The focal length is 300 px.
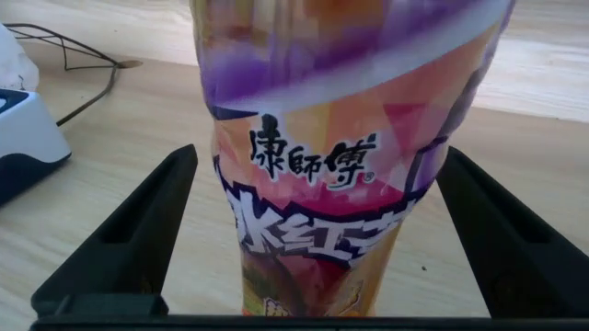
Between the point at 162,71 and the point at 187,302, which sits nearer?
the point at 187,302

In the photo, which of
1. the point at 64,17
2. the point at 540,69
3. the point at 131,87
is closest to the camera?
the point at 540,69

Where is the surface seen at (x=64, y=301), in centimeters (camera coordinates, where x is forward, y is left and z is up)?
(5.9, 4.5, -2.7)

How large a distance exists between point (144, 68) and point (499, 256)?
58.4cm

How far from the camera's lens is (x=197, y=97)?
1.395 feet

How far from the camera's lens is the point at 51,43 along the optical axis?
61.5 centimetres

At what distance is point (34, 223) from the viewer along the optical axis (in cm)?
23.2

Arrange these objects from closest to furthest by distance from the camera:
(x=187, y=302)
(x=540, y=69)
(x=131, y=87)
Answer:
(x=187, y=302)
(x=540, y=69)
(x=131, y=87)

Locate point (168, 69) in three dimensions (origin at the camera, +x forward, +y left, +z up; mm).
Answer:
(522, 218, 168)

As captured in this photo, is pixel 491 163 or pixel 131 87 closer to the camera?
pixel 491 163

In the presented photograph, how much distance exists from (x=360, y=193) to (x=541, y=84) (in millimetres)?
425

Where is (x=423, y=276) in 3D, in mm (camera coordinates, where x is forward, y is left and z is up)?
(201, -88, -75)

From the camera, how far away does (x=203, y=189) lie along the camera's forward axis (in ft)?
0.87

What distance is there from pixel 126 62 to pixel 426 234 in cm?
57.9

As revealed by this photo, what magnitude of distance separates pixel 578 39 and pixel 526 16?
0.192ft

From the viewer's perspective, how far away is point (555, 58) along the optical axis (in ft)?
1.10

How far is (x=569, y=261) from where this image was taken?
0.07 m

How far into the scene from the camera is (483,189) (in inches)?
3.65

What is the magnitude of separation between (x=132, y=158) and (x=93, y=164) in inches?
1.42

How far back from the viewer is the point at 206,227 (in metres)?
0.23

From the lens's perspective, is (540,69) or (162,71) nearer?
(540,69)

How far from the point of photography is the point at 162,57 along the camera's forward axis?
0.55 m

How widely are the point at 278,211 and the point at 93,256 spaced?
0.05 meters
